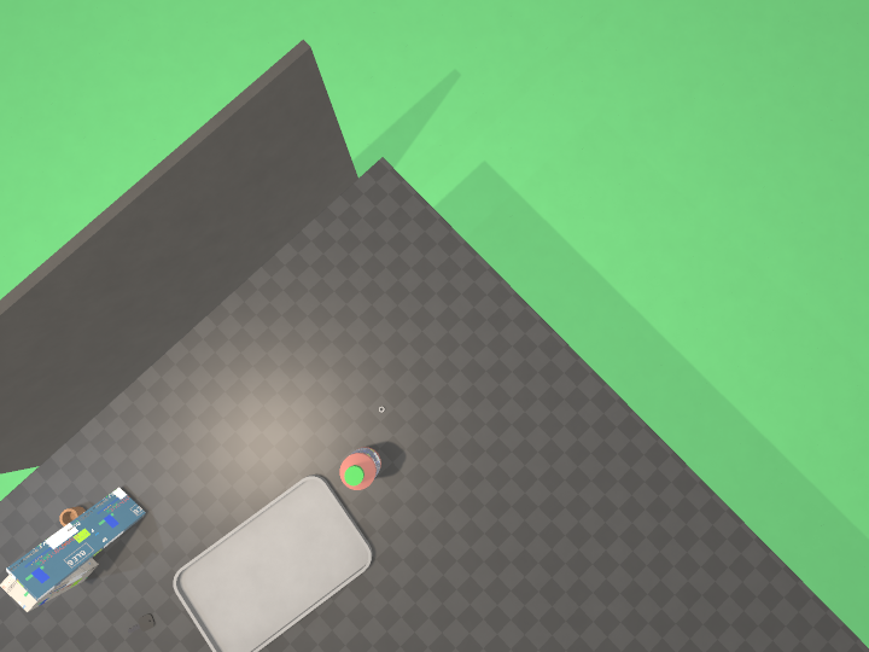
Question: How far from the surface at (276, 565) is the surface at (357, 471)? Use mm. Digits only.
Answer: 276

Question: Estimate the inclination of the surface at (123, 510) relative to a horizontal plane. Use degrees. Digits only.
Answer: 48

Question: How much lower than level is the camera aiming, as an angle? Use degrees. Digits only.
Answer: 83

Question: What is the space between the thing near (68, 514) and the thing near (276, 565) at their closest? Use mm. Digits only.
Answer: 197

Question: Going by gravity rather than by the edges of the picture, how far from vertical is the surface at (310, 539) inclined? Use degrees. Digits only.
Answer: 90

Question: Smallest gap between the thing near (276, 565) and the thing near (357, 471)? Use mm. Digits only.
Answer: 45

